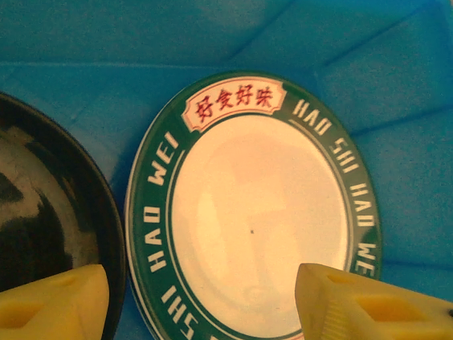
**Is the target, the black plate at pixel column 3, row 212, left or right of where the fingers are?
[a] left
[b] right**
a

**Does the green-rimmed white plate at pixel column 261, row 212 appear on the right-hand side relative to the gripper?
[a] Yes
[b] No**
a

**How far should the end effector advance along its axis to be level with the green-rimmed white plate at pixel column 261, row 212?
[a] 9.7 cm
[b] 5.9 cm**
a

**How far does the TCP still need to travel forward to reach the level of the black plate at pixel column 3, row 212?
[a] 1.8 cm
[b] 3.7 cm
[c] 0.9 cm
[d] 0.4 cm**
b

